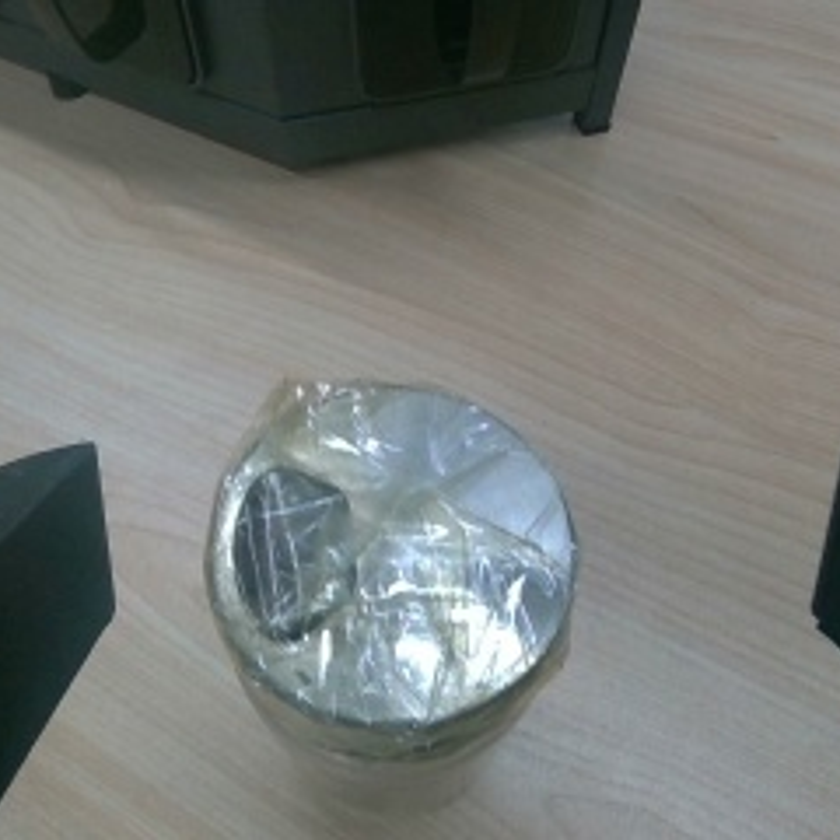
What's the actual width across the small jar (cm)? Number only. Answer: 4.9
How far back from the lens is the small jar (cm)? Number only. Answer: 10.1
